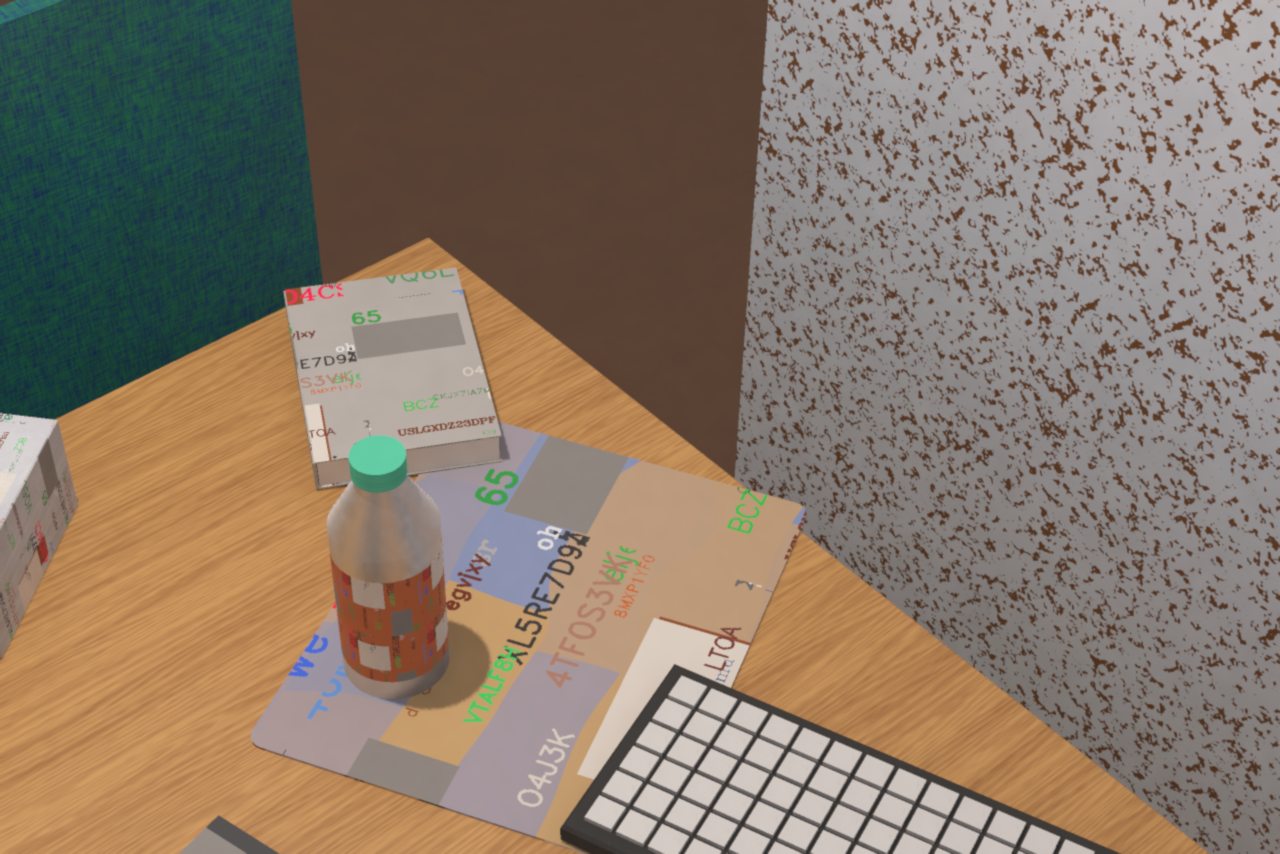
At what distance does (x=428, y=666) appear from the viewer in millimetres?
1149

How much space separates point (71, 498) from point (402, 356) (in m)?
0.229

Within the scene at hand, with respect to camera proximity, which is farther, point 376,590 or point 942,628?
point 942,628

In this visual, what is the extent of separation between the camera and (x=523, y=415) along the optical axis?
133.3 cm

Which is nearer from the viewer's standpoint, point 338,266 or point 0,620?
point 0,620

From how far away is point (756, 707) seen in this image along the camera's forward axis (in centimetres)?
113.8

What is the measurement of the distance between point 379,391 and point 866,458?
59.8cm

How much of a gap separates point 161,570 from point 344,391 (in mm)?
169

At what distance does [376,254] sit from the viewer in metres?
2.638

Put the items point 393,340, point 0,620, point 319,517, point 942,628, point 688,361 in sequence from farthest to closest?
1. point 688,361
2. point 942,628
3. point 393,340
4. point 319,517
5. point 0,620

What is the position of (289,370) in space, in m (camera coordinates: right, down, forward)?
(-0.234, -0.038, 1.361)

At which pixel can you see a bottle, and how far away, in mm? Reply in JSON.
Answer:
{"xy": [388, 575], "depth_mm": 1086}

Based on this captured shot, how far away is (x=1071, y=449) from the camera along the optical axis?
156.7 cm

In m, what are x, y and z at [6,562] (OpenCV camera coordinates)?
(-0.361, 0.077, 1.164)

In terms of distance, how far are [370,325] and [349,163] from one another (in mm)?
1470

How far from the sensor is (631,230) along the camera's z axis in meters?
2.686

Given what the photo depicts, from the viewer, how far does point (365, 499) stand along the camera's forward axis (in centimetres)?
107.1

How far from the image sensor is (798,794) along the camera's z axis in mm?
1095
